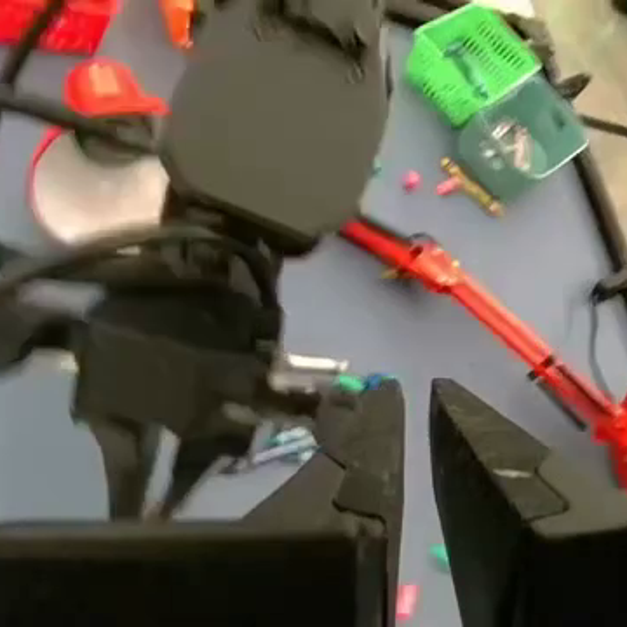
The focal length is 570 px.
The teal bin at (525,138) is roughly 10.8cm across.
